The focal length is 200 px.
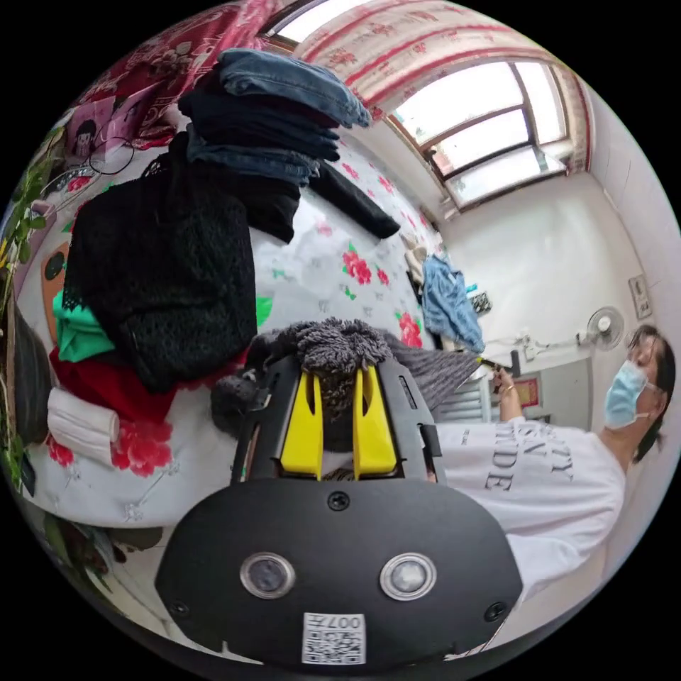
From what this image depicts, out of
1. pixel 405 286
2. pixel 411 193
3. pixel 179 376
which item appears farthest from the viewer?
pixel 411 193

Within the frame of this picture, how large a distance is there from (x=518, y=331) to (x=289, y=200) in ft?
7.375

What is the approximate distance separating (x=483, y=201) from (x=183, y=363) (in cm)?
232.1

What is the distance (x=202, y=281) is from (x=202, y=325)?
0.174 ft

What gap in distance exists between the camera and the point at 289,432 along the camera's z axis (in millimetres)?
71

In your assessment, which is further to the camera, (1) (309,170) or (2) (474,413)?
(2) (474,413)

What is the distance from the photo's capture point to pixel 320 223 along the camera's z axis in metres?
0.548

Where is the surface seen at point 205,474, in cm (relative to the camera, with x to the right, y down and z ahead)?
(-20.1, 18.9, 21.6)

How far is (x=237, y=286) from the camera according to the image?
10.06 inches

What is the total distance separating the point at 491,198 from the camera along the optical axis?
1234mm

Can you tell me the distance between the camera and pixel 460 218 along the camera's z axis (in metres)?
1.787

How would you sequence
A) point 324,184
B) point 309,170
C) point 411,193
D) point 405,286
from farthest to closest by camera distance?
point 411,193
point 405,286
point 324,184
point 309,170

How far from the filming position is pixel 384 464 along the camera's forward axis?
0.062 metres

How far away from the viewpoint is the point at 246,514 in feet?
0.130

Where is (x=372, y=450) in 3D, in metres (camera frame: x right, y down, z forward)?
(0.011, 0.038, 0.066)

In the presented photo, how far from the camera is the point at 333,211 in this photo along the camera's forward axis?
0.616 metres

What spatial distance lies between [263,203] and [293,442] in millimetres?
463

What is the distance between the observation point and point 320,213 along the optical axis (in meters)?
0.564

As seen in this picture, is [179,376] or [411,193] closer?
[179,376]

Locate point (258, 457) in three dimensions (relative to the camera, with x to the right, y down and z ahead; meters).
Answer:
(-0.030, 0.040, 0.061)

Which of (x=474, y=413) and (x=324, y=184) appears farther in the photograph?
(x=474, y=413)

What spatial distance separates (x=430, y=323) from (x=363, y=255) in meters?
0.472

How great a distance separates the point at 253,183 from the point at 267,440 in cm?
46.9
